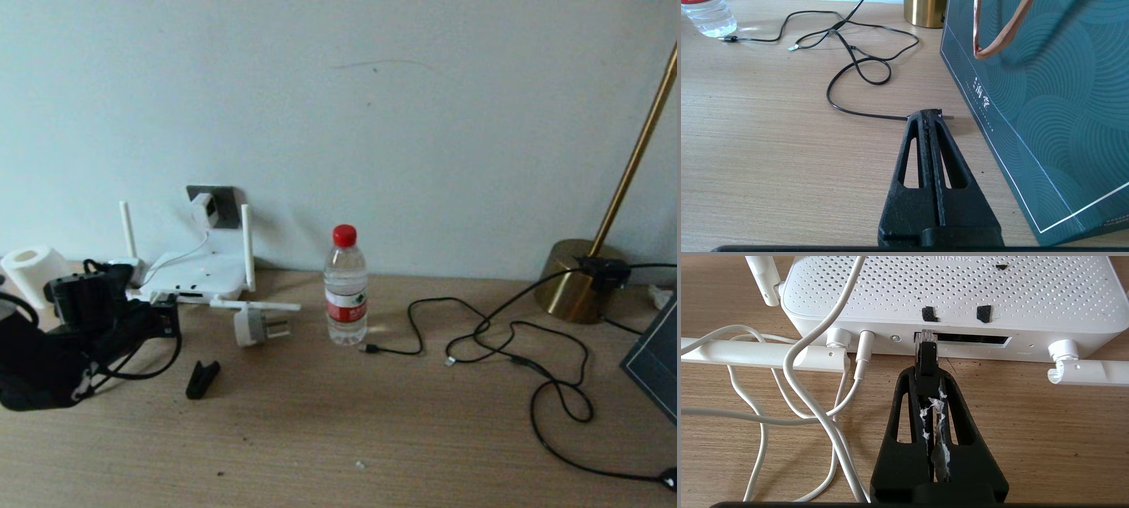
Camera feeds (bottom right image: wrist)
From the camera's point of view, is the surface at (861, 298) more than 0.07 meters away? yes
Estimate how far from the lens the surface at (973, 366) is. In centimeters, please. Around 14.8 centimeters.
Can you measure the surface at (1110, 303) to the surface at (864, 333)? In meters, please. I'd say 0.135 meters.
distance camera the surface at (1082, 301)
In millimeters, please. Somewhere near 124 millimeters.
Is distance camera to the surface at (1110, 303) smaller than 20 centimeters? yes
